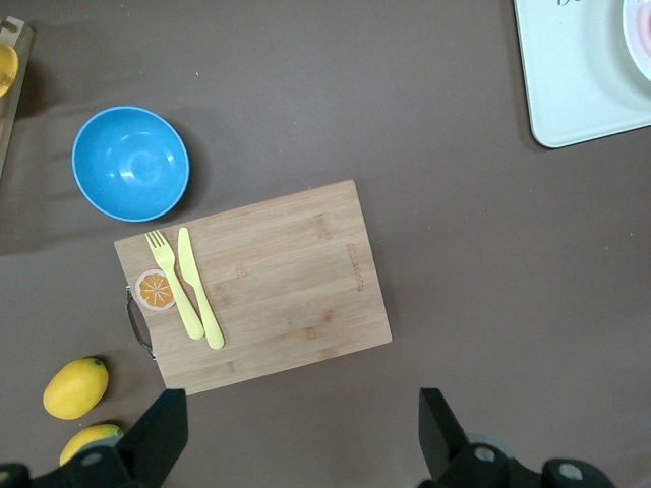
The side of the gripper that the orange at (155, 295) is on is the left.
The side of the gripper that the rectangular wooden cutting board at (286, 263) is on is the left.
The orange at (155, 295) lies ahead of the gripper tips, along the gripper axis, by 37 cm.
Looking down the gripper's axis, the fingertips are behind the rectangular wooden cutting board at (286, 263) by 38 cm.
